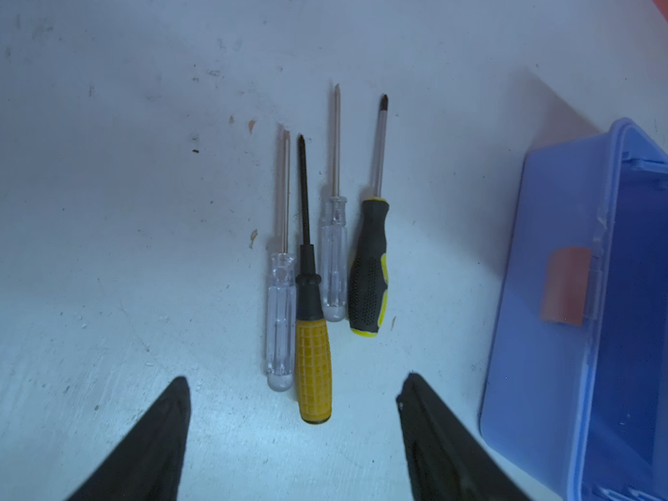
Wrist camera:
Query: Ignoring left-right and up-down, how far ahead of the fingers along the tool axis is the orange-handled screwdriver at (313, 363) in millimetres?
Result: 71 millimeters.
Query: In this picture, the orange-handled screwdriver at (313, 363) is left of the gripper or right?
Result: Right.
